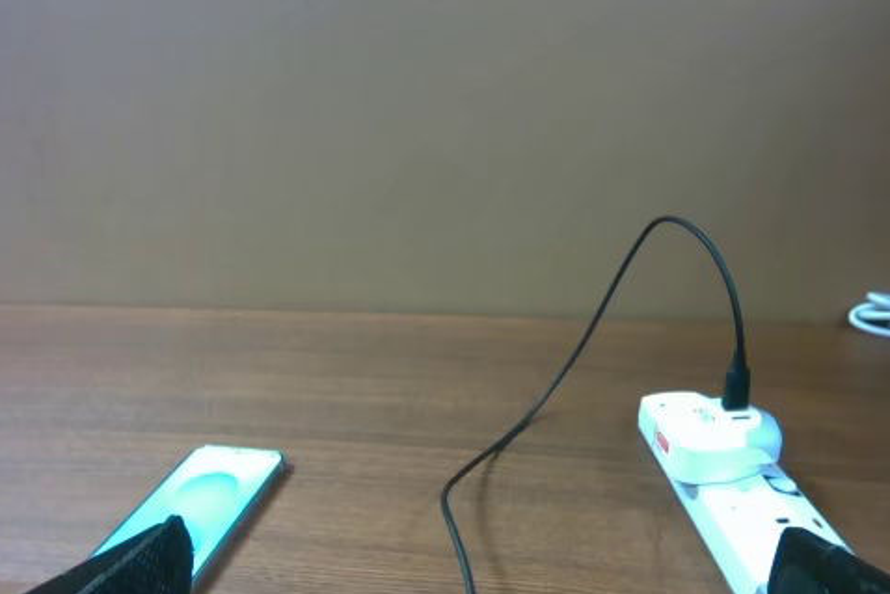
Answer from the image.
Taken left-right from the claw, the phone is located 17 cm to the left.
In the gripper's forward direction, the gap from the tips to the phone measures 24 cm.
